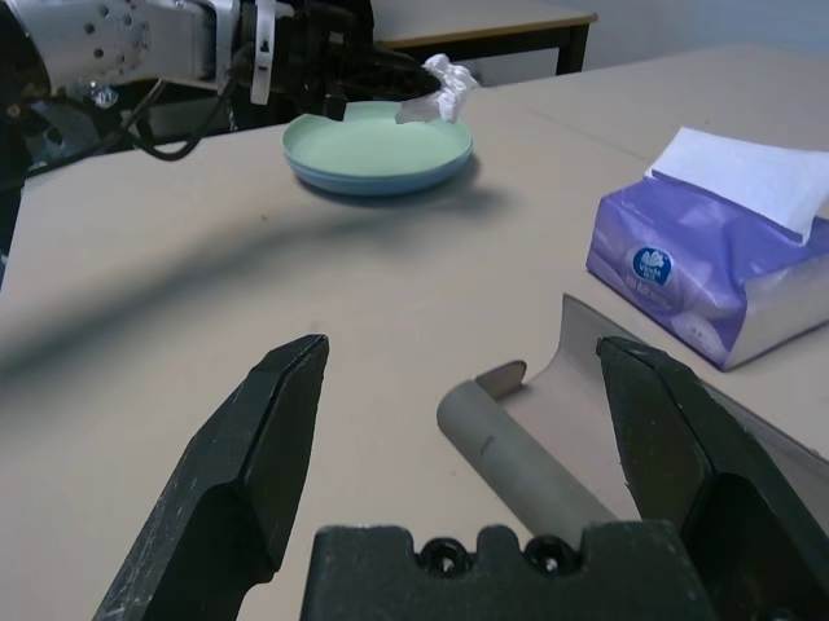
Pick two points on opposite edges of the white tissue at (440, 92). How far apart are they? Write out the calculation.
True span ≈ 4.5 cm
Edge pixels: (423, 121), (457, 65)
Span in the image = √((457 - 423)² + (121 - 65)²) = 66 px
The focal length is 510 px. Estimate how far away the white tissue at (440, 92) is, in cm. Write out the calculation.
Distance = focal length × true span / span in the image = 510 × 4.5 / 66 = 34.8 cm
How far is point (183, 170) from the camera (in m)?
0.508
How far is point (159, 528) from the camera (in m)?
0.068
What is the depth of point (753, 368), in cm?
28.0
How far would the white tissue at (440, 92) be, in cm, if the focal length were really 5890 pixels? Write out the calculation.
Distance = focal length × true span / span in the image = 5890 × 4.5 / 66 = 401.6 cm
